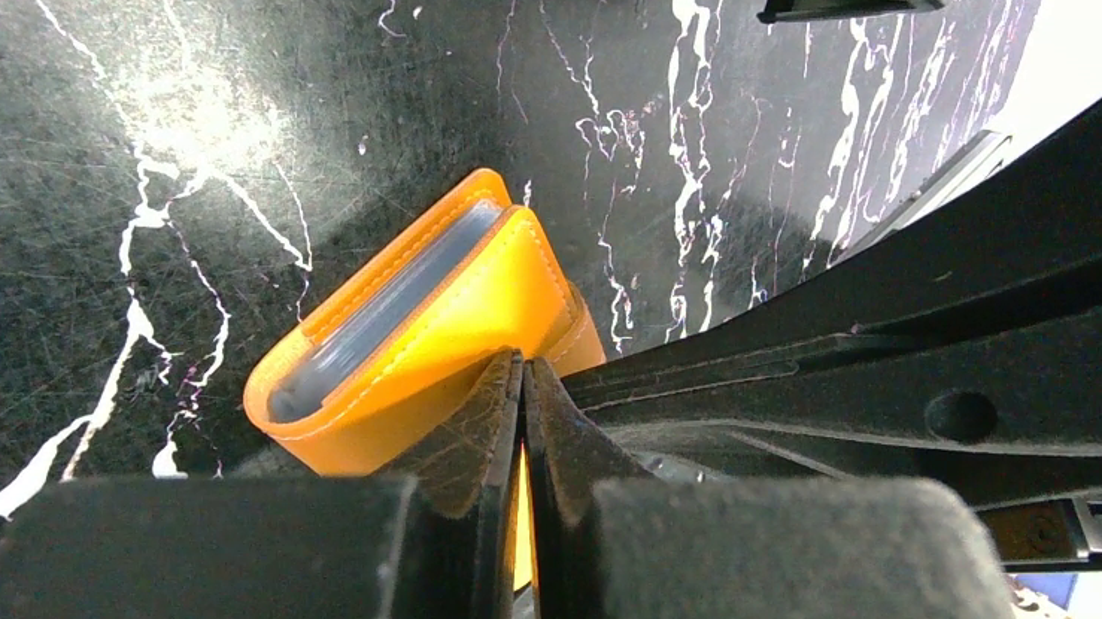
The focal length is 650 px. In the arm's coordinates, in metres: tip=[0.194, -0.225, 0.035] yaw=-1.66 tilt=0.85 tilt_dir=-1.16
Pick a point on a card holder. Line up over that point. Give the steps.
Card holder: pixel (416, 327)
Where the gripper would land: (444, 319)
Gap right in the image ≈ -0.027 m
Gap up in the image ≈ 0.022 m
Image right, in the arm's axes = (cos(yaw), sin(yaw)) = (cos(-1.66), sin(-1.66)) = (-0.089, -0.996)
Image up, in the arm's axes = (-sin(yaw), cos(yaw)) = (0.996, -0.089)
Move = gap right × image right + gap up × image up = -0.027 × (-0.089, -0.996) + 0.022 × (0.996, -0.089) = (0.024, 0.025) m
Goal = tip + move = (0.194, -0.225) + (0.024, 0.025) = (0.218, -0.200) m
Distance to move = √(0.024² + 0.025²) = 0.035 m
Lined up to begin with (within 0.02 m)? 0.035 ≥ 0.02, so no
